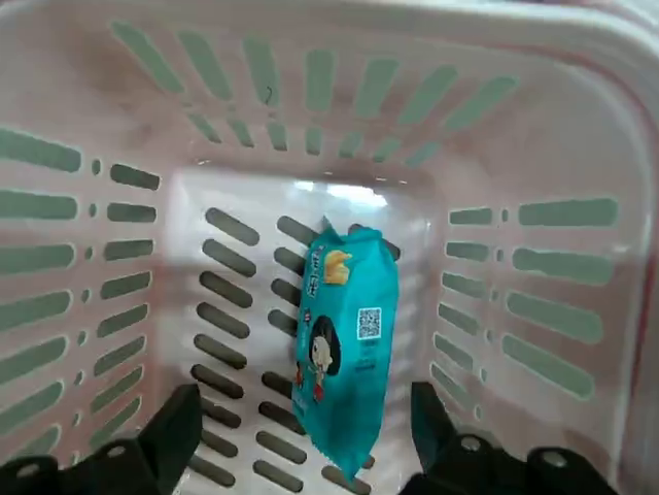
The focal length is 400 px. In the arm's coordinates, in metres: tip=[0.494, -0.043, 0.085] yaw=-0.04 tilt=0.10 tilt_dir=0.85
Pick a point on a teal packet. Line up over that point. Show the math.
Teal packet: pixel (345, 340)
Spot straight below the gripper: (308, 353)
Error right in the picture: about 0.017 m
Error up in the picture: about 0.011 m
Picture right, in the arm's axes = (cos(yaw), sin(yaw)) = (cos(-0.04), sin(-0.04)) = (0.999, -0.040)
Picture up, in the arm's axes = (-sin(yaw), cos(yaw)) = (0.040, 0.999)
Move = error right * picture right + error up * picture up = 0.017 * (0.999, -0.040) + 0.011 * (0.040, 0.999) = (0.017, 0.010) m
New position = tip + move = (0.494, -0.043) + (0.017, 0.010) = (0.511, -0.033) m
Length of the move = sqrt(0.017^2 + 0.010^2) = 0.01972 m
Lined up already (within 0.02 m)? 0.01972 < 0.02, so yes
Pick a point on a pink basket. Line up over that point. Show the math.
Pink basket: pixel (536, 134)
Spot straight below the gripper: (308, 353)
Error right in the picture: about 0.072 m
Error up in the picture: about 0.090 m
Picture right, in the arm's axes = (cos(yaw), sin(yaw)) = (cos(-0.04), sin(-0.04)) = (0.999, -0.040)
Picture up, in the arm's axes = (-sin(yaw), cos(yaw)) = (0.040, 0.999)
Move = error right * picture right + error up * picture up = 0.072 * (0.999, -0.040) + 0.090 * (0.040, 0.999) = (0.076, 0.087) m
New position = tip + move = (0.494, -0.043) + (0.076, 0.087) = (0.570, 0.044) m
Length of the move = sqrt(0.076^2 + 0.087^2) = 0.116 m
Lined up already (within 0.02 m)? 0.116 >= 0.02, so no
